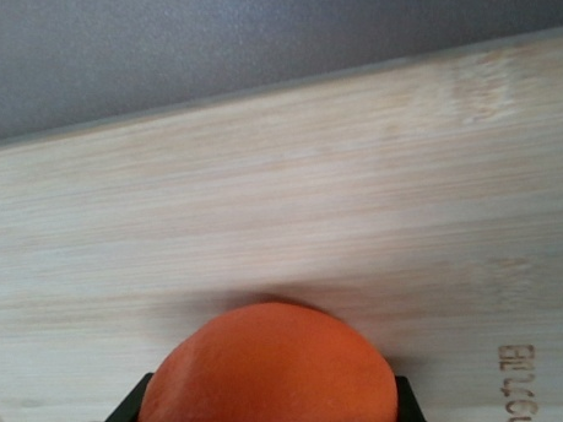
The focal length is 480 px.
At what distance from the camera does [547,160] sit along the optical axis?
11.3cm

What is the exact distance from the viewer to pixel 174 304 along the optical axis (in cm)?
16.2

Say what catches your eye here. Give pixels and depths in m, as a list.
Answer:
- orange [265, 402]: 0.110 m
- cutting board [277, 214]: 0.138 m

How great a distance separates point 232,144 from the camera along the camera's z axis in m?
0.13

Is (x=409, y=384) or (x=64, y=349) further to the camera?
(x=64, y=349)

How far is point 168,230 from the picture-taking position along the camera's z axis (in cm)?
14.9

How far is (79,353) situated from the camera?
7.25 inches

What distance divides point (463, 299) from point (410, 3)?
0.268 ft

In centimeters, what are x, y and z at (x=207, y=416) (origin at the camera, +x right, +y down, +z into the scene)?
(-1.7, 4.8, 11.0)

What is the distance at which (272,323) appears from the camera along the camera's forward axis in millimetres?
131

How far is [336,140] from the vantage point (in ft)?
0.41

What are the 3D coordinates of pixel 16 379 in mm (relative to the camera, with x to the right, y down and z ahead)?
(-111, 71, 201)

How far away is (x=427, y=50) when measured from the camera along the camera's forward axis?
0.399ft

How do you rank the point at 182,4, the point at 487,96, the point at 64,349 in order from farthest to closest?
the point at 64,349
the point at 182,4
the point at 487,96

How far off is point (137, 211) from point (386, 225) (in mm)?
76

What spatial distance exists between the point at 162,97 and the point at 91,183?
3.4 centimetres

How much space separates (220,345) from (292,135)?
0.06 m
